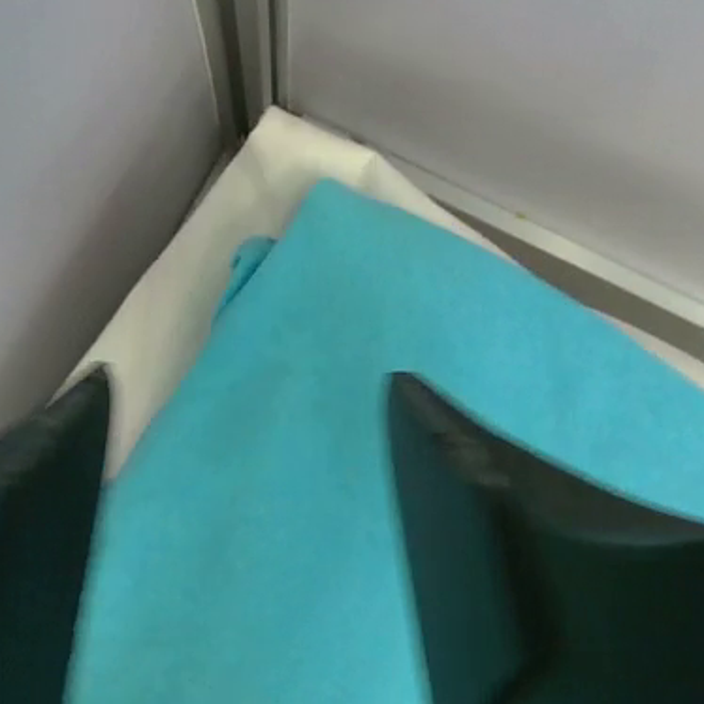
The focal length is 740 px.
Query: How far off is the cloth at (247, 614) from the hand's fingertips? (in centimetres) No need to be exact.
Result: 13 centimeters.
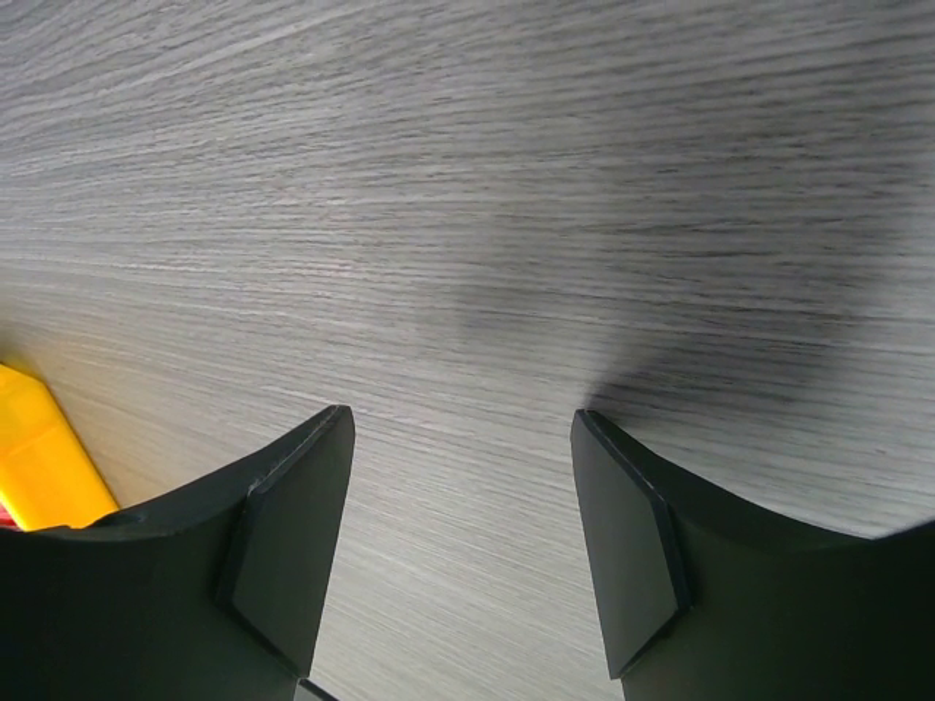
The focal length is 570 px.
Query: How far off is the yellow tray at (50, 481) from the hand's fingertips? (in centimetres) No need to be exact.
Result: 43 centimeters.
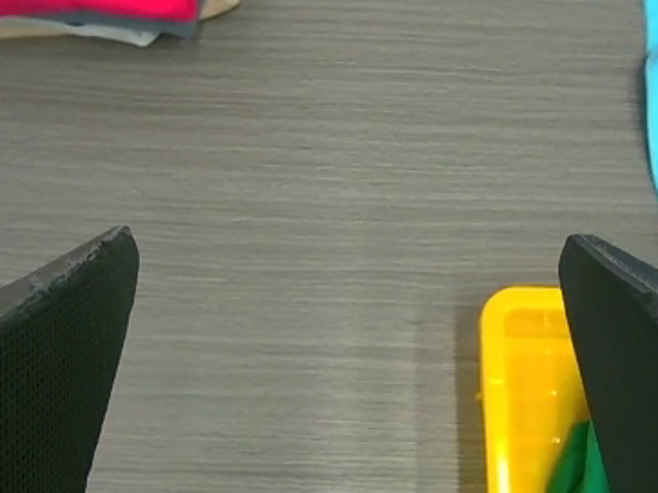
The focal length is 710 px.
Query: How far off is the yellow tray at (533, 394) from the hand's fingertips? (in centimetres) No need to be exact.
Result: 29 centimeters.
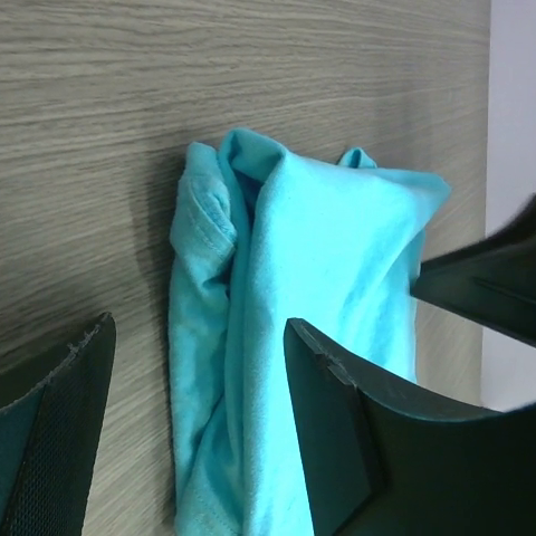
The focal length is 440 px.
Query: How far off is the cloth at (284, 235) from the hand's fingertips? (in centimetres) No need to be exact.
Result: 5 centimeters.
